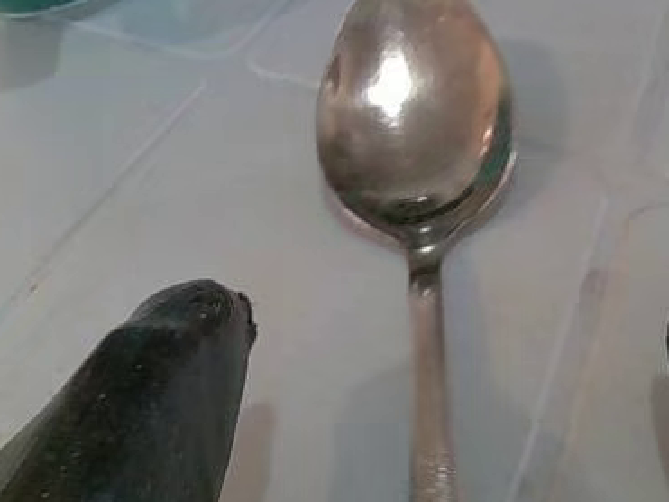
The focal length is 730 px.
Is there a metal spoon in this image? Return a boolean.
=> True
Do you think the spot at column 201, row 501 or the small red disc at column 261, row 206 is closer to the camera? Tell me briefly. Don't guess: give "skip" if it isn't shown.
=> skip
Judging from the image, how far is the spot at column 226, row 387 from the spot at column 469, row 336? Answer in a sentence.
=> The distance from the spot at column 226, row 387 to the spot at column 469, row 336 is 4.7 cm.
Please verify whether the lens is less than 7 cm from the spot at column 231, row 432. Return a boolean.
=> False
